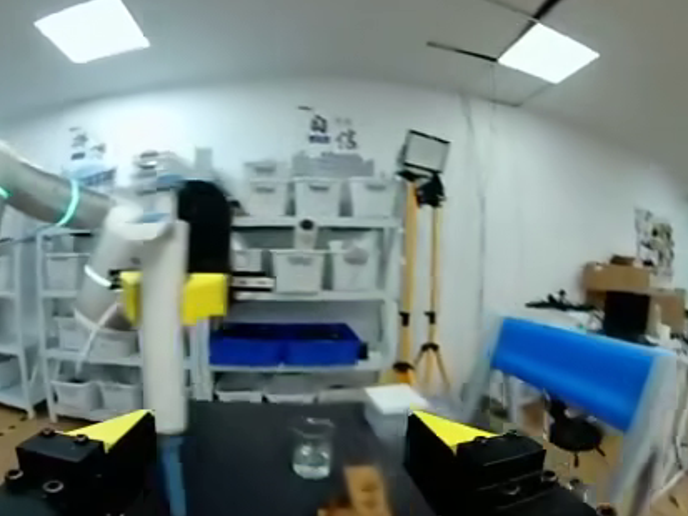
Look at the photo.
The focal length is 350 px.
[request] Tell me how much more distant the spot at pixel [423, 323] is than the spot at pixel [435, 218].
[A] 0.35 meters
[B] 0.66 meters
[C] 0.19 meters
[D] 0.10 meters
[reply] A
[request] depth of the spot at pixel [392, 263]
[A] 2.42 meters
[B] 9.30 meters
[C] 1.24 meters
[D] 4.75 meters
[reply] A
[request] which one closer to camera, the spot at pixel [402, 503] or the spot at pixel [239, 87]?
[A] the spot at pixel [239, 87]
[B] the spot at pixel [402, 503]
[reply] B
